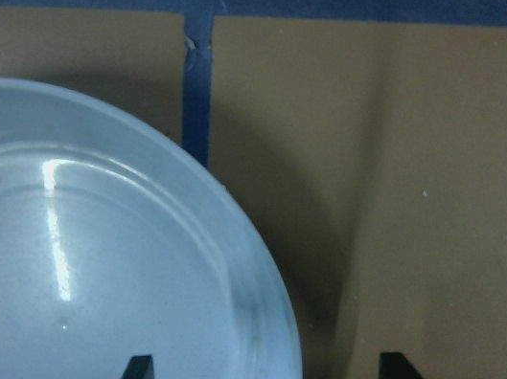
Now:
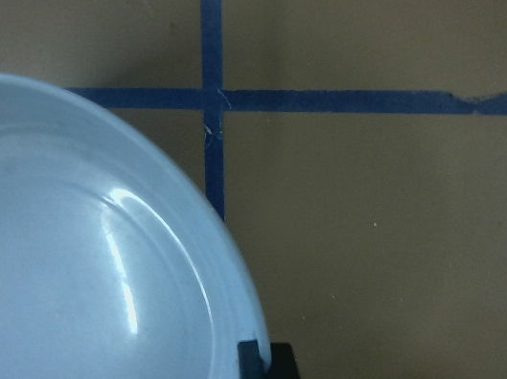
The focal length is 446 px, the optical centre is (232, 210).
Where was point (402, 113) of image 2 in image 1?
[479, 26]
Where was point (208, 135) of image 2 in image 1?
[190, 52]
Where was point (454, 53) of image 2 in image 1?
out of view
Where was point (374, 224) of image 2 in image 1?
[423, 193]
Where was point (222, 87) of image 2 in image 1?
out of view
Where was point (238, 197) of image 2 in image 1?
[228, 148]
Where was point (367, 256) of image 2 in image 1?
[409, 240]
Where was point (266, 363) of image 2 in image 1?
on the gripper
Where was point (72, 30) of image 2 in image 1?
out of view
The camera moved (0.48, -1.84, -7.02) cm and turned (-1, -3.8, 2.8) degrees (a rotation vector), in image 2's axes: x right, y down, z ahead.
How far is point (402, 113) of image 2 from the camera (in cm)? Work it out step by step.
Same point in image 1: (479, 26)
Lens distortion: small
Corrected for the turn = (479, 26) rotated by (1, 3.8, -2.8) degrees = (511, -4)
Parallax in y = -4 − 113 = -117 px
Pixels from centre = -4 − 210 = -214 px
Depth = (focal length × move down − pixels from centre × move ahead) ÷ parallax = (446 × (-1.84) − (-214) × (-7.02)) ÷ (-117) = (-820.64 − 1502.28) ÷ (-117) = -2322.92 ÷ (-117) = 19.9 cm
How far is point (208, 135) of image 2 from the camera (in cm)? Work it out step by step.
Same point in image 1: (190, 52)
Lens distortion: small
Corrected for the turn = (190, 52) rotated by (1, 3.8, -2.8) degrees = (212, 45)
Parallax in y = 45 − 135 = -90 px
Pixels from centre = 45 − 210 = -165 px
Depth = (focal length × move down − pixels from centre × move ahead) ÷ parallax = (446 × (-1.84) − (-165) × (-7.02)) ÷ (-90) = (-820.64 − 1158.3) ÷ (-90) = -1978.94 ÷ (-90) = 22.0 cm
